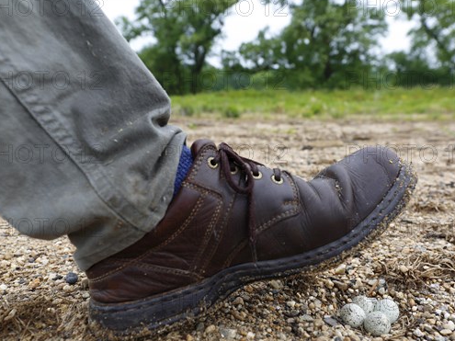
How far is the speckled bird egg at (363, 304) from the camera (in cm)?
34.0
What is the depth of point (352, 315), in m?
0.323
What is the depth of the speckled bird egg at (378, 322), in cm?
31.2
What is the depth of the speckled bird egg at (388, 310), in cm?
33.0
